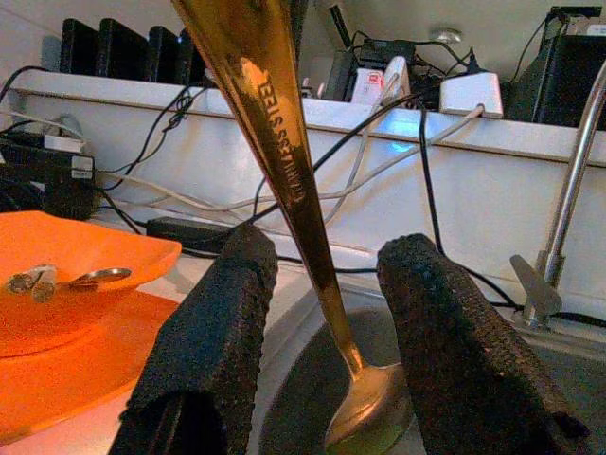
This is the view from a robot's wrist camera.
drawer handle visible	No.
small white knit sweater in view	No.
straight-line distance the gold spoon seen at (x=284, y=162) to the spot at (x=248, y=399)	0.04 m.
